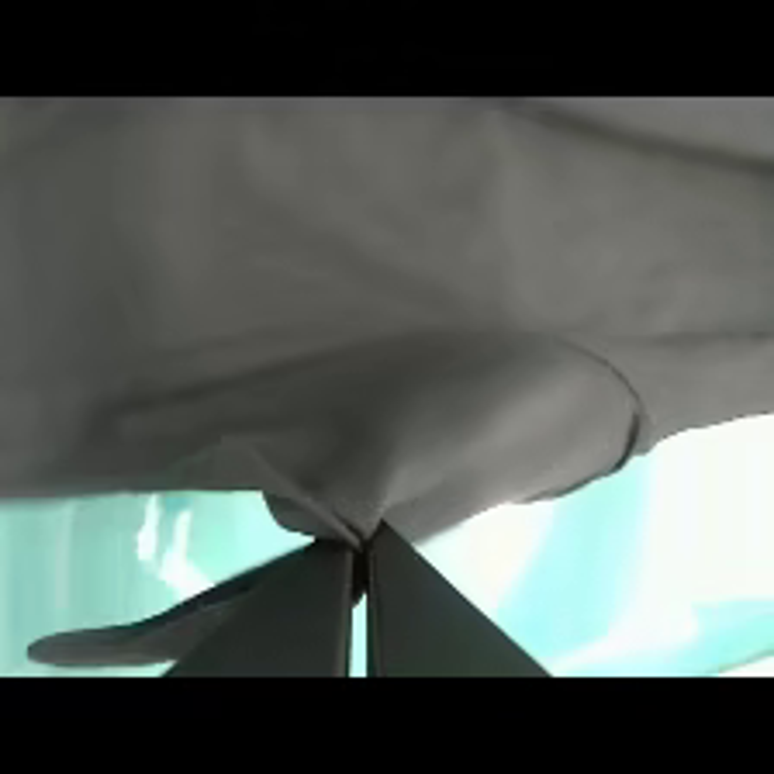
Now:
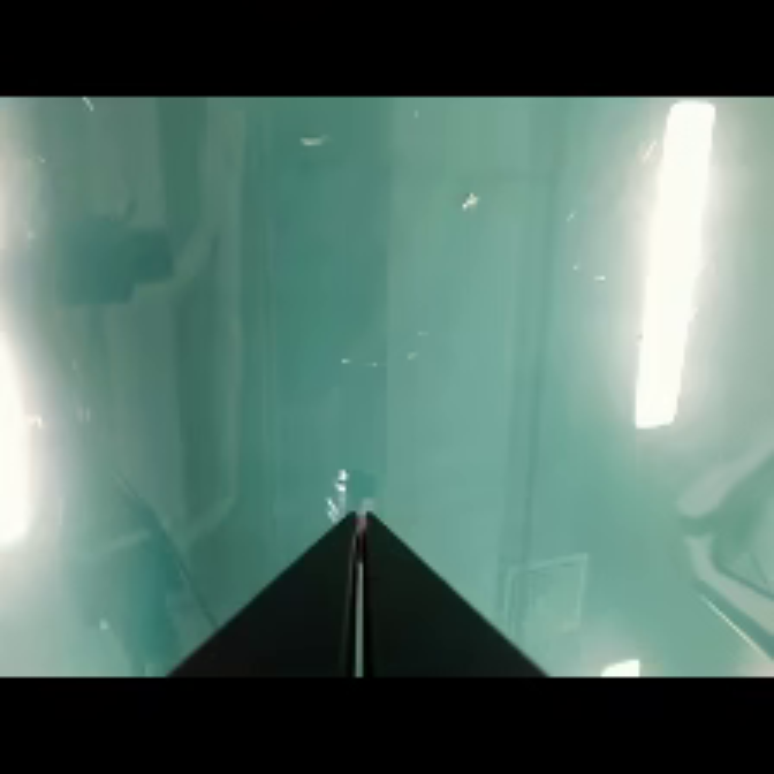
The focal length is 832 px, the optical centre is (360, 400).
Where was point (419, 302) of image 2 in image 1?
out of view
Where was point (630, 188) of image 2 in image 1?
out of view
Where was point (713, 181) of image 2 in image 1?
out of view
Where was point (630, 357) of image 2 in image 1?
out of view
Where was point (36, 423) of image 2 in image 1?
out of view
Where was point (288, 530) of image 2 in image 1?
out of view
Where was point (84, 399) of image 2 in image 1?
out of view
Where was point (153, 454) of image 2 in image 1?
out of view
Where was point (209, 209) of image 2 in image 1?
out of view
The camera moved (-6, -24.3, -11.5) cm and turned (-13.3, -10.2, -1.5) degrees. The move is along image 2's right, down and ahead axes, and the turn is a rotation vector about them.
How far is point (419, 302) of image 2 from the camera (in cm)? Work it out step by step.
In image 1: out of view, so can't triangulate
Estimated depth: about 38.2 cm
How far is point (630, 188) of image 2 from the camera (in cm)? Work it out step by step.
In image 1: out of view, so can't triangulate
Estimated depth: about 39.4 cm
